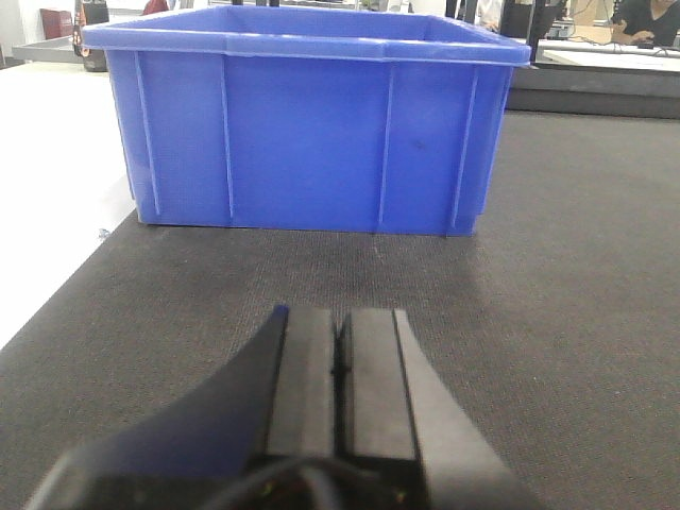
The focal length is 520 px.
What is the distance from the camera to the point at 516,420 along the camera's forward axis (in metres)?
0.283

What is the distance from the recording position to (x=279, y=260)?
1.420 ft

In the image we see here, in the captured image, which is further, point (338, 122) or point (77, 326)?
point (338, 122)

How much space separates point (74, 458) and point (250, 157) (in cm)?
40.4

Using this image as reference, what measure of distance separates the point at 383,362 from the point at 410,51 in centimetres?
35.5

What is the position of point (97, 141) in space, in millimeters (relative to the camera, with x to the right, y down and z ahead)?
(-361, -141, 831)

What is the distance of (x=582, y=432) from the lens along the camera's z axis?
27.7 centimetres

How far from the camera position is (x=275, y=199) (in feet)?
1.552

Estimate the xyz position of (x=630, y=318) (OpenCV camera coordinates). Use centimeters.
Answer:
(21.7, 6.2, 37.9)

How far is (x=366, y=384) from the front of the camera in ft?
0.290

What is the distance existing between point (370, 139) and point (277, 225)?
117 mm

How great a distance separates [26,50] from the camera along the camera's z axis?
1.432 meters

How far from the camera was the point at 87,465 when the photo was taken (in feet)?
0.196

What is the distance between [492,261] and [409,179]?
3.94 inches

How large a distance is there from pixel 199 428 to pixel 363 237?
41.2cm

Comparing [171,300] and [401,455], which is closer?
[401,455]

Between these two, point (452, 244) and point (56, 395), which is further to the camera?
point (452, 244)

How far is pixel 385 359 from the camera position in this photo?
96 mm

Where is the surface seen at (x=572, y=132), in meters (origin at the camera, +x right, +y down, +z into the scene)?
(0.411, -0.167, 0.889)

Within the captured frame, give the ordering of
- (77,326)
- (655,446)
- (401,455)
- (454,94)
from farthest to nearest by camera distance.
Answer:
(454,94)
(77,326)
(655,446)
(401,455)

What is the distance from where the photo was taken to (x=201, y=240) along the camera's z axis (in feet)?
1.518

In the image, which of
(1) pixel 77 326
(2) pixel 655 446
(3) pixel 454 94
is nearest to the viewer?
(2) pixel 655 446

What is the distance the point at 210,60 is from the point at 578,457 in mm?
357
